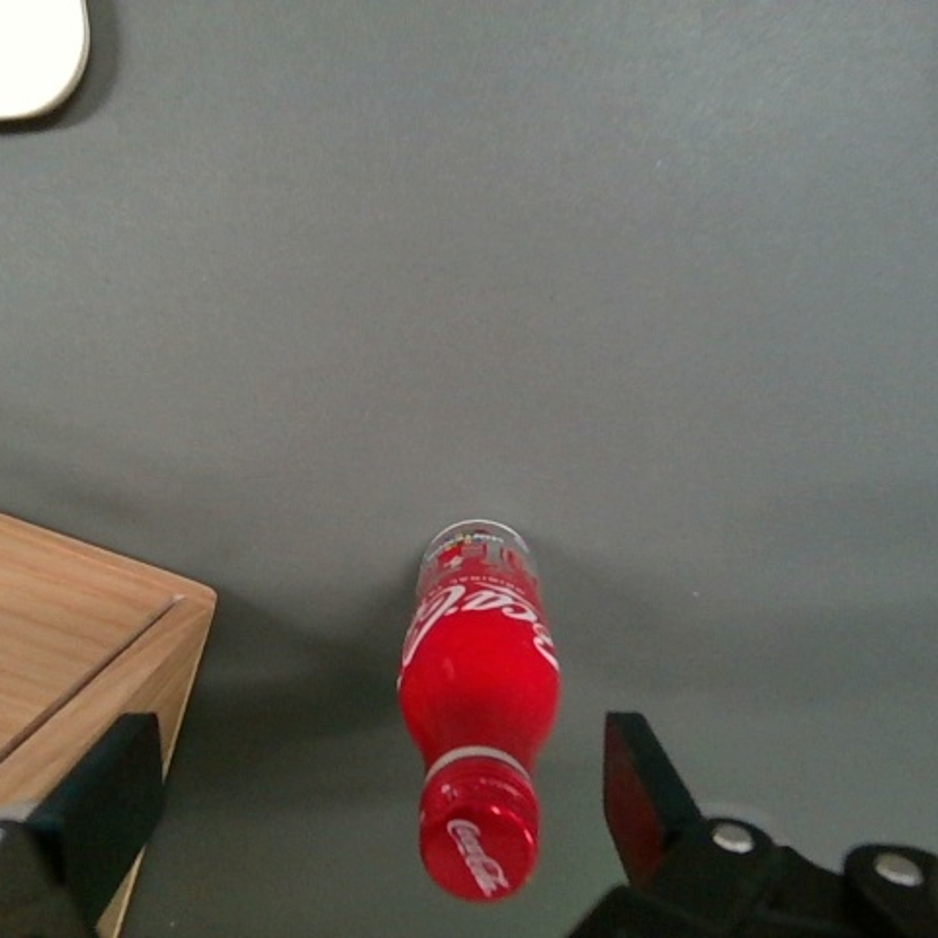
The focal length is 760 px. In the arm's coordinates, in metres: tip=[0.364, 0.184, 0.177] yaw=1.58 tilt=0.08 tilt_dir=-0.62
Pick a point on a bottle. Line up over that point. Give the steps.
Bottle: pixel (479, 673)
Where the gripper would land: (420, 508)
Error right in the picture ~ 0.023 m
Error up in the picture ~ -0.019 m
Picture right, in the arm's axes = (cos(yaw), sin(yaw)) = (cos(1.58), sin(1.58)) = (-0.009, 1.000)
Picture up, in the arm's axes = (-sin(yaw), cos(yaw)) = (-1.000, -0.009)
Move = error right * picture right + error up * picture up = 0.023 * (-0.009, 1.000) + (-0.019) * (-1.000, -0.009) = (0.019, 0.023) m
Goal = tip + move = (0.364, 0.184) + (0.019, 0.023) = (0.383, 0.207) m
Length of the move = sqrt(0.019**2 + 0.023**2) = 0.030 m
Lined up before moving (within 0.02 m)? 0.030 >= 0.02, so no
